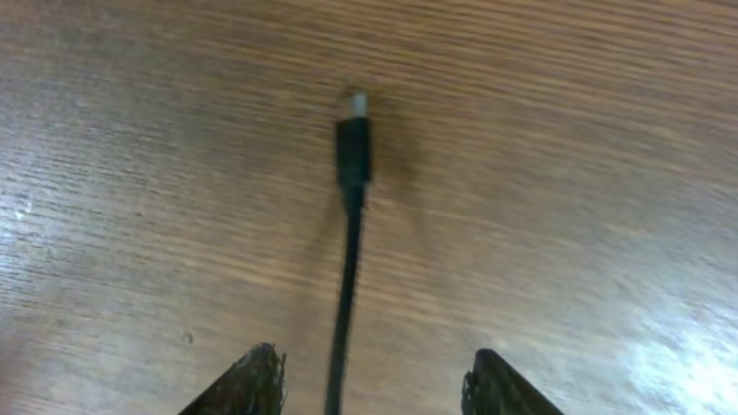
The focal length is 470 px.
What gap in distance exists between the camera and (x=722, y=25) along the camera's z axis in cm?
12.0

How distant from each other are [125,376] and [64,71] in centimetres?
10.1

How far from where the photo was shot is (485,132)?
13.2 centimetres

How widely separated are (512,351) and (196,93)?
123 millimetres

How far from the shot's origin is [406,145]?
136mm

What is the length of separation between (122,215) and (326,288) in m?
0.069

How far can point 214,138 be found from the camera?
0.142m

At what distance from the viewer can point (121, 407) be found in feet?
0.541

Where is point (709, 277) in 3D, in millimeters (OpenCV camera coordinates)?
(98, 20, 133)

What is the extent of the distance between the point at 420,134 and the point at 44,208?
0.123 m

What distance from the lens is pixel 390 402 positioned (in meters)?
0.153

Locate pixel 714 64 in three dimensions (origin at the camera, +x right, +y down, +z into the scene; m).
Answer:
(0.092, -0.038, 0.122)

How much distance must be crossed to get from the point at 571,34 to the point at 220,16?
0.322 ft

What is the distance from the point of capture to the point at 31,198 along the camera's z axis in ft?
0.503

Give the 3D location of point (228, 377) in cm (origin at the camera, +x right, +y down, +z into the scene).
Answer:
(-2.3, 2.8, 7.8)

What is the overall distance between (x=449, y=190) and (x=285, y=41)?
6.4 cm

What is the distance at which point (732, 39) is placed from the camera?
0.120 meters

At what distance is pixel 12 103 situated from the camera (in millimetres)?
148
